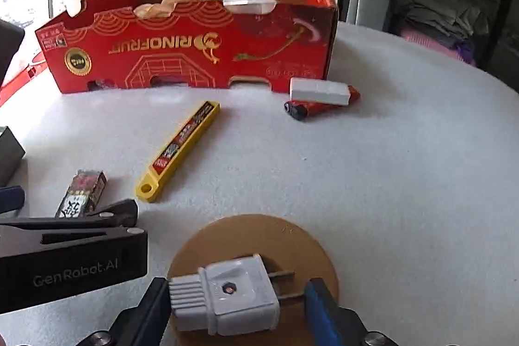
The round brown disc at column 280, row 264 is how far from the white plug at column 227, row 301? A rough figure will do.
38 mm
checking depth order, the white plug at column 227, row 301 or the round brown disc at column 280, row 264 nearer the camera?
the white plug
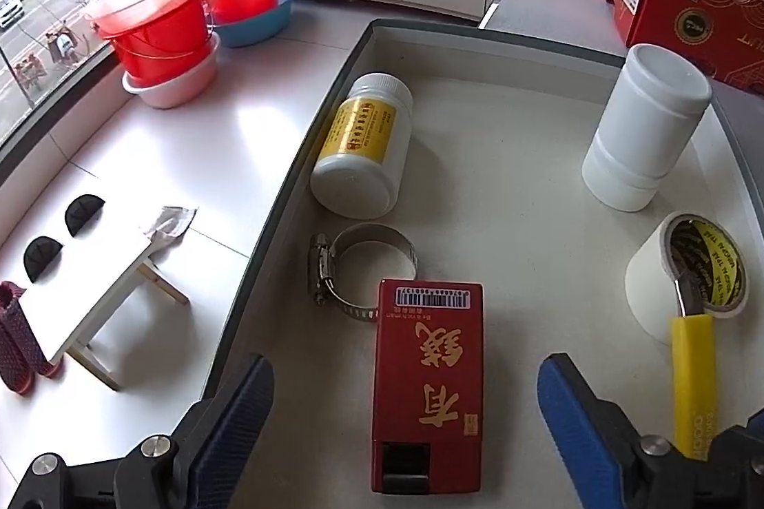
The red box at column 428, row 386 is how far from the white jar at column 647, row 128? A rough figure will do.
122 mm
checking depth order, the white tray at column 506, row 166 or the white jar at column 647, row 128 nearer the camera?
the white jar
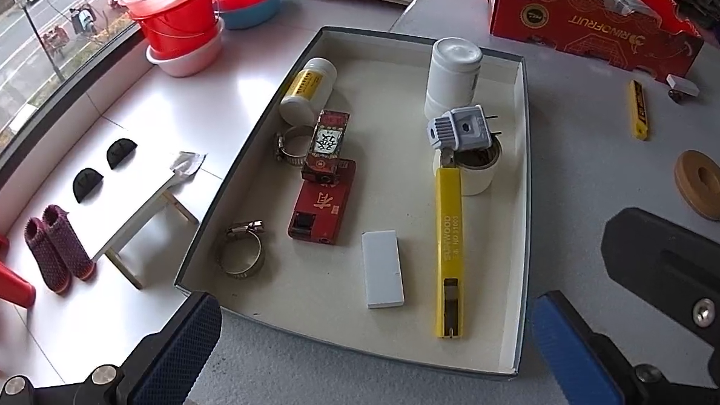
The yellow label at column 307, row 90 is how far from the white jar at column 453, row 74? A rough figure will do.
117 mm
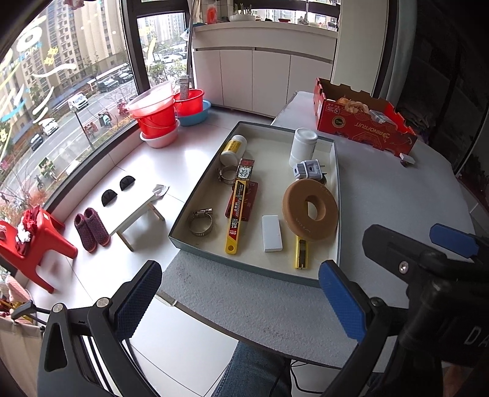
The white jar at column 303, row 145 is how far from the white block at column 271, row 234? A rough figure will do.
150 mm
